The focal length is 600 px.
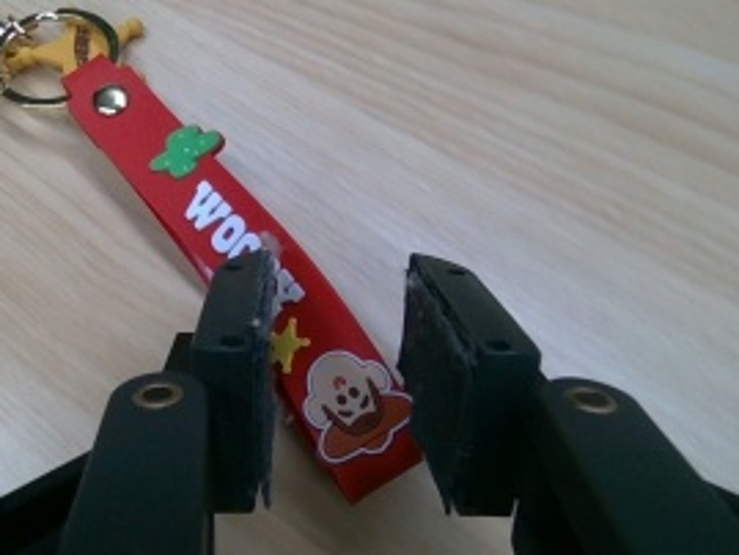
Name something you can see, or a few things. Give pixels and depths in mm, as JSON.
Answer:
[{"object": "red strap", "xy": [240, 199], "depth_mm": 104}]

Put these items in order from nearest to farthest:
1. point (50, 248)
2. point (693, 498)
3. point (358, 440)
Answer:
point (693, 498) → point (358, 440) → point (50, 248)

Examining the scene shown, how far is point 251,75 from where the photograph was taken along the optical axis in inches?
5.60

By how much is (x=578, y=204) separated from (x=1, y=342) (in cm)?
12.7

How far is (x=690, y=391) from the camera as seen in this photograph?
0.128 metres

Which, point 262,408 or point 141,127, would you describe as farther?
point 141,127

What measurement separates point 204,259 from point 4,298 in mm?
50

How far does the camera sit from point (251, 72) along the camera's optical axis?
143 mm

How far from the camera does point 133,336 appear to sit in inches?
4.55

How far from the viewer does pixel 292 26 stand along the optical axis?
14.9 cm

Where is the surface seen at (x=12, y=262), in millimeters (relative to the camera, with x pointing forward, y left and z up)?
(117, 76, 3)

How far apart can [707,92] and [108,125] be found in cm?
14.1

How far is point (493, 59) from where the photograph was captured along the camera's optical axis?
153mm

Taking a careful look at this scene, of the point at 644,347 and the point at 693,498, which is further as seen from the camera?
the point at 644,347

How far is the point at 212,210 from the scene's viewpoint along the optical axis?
10.3 centimetres

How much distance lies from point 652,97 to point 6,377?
0.525 feet

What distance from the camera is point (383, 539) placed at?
4.26 inches

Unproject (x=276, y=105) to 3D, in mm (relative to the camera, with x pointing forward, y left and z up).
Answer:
(140, 22, 41)
